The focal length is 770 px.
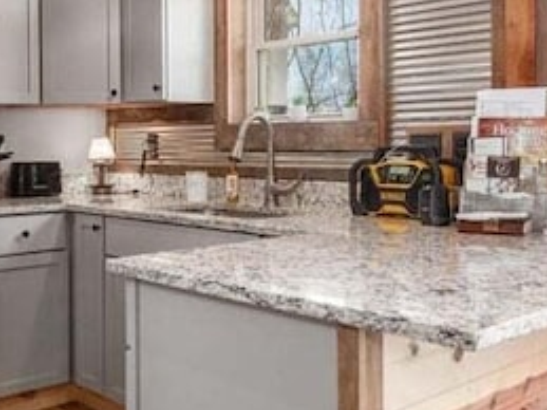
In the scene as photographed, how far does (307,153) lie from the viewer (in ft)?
10.9

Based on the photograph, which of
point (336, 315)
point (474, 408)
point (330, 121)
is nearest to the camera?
point (336, 315)

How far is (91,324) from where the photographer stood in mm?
3423

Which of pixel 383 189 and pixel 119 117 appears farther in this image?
pixel 119 117

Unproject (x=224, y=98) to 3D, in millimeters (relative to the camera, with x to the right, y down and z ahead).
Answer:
(-235, -506, 3628)

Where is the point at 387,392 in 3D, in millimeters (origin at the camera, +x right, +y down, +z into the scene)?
(188, 313, 1343)

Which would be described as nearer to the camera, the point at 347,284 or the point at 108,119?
the point at 347,284

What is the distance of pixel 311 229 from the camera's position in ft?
8.32

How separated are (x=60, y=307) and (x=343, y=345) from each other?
246cm

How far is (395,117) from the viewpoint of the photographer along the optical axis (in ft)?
9.82

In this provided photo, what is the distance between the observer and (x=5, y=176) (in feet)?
12.7

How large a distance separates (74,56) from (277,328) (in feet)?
8.62

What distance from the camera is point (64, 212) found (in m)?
3.49

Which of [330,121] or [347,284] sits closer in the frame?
[347,284]

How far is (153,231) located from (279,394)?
1.74 m

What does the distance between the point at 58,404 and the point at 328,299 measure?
8.49 ft

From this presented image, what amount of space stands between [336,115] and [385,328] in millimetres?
2158

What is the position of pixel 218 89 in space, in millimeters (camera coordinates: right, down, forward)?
(-267, -551, 3654)

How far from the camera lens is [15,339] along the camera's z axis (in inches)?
131

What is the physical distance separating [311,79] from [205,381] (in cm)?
208

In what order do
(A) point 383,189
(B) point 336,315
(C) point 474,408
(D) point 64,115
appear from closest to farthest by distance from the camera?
(B) point 336,315 < (C) point 474,408 < (A) point 383,189 < (D) point 64,115

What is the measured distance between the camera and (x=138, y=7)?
3.57 metres

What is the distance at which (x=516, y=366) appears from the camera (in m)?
1.67
